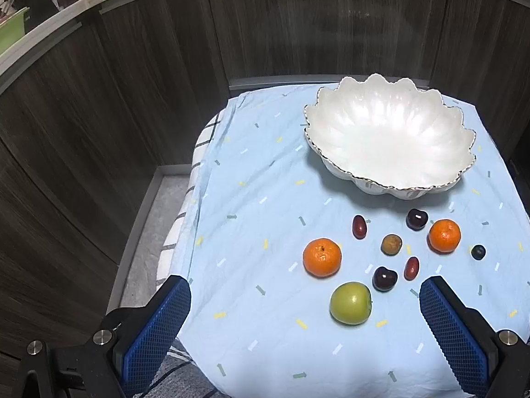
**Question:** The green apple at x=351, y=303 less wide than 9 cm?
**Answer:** yes

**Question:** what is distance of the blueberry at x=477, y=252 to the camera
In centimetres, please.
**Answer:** around 34 cm

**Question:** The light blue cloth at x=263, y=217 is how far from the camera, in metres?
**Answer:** around 0.40 m

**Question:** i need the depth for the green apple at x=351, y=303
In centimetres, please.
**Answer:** around 28 cm

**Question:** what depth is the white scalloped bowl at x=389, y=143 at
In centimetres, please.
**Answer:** around 48 cm

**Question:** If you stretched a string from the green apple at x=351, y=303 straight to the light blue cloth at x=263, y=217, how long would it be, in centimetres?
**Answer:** around 18 cm

